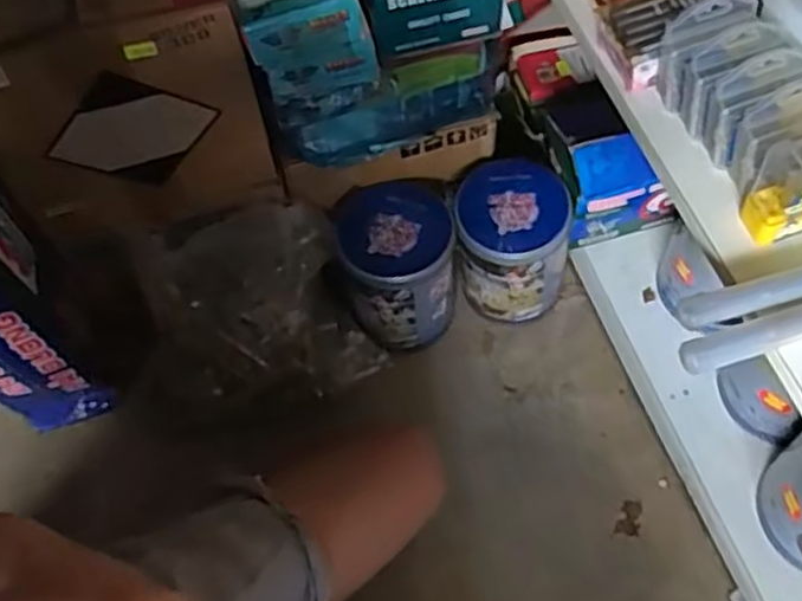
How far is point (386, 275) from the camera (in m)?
0.80
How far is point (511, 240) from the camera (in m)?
0.82
